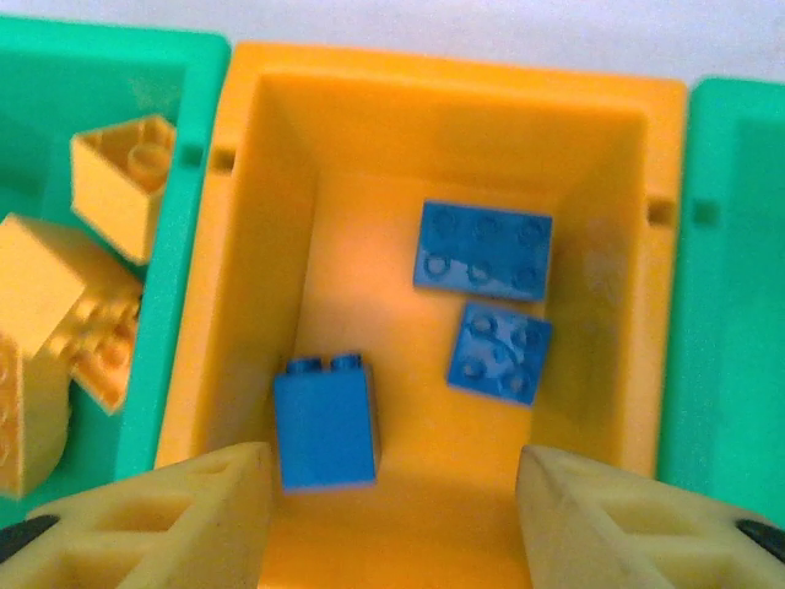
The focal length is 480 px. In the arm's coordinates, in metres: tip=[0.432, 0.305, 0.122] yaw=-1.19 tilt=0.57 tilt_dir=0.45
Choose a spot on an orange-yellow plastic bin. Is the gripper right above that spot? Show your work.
Orange-yellow plastic bin: pixel (264, 246)
Where the gripper would land: (407, 403)
Gap right in the picture ~ -0.043 m
Gap up in the picture ~ 0.053 m
Picture right, in the arm's axes = (cos(yaw), sin(yaw)) = (cos(-1.19), sin(-1.19)) = (0.372, -0.928)
Picture up, in the arm's axes = (-sin(yaw), cos(yaw)) = (0.928, 0.372)
Move = gap right * picture right + gap up * picture up = -0.043 * (0.372, -0.928) + 0.053 * (0.928, 0.372) = (0.033, 0.060) m
Target = tip + move = (0.432, 0.305) + (0.033, 0.060) = (0.465, 0.365) m
Distance to move = sqrt(0.033**2 + 0.060**2) = 0.068 m
Lined up (within 0.02 m)? 0.068 >= 0.02, so no
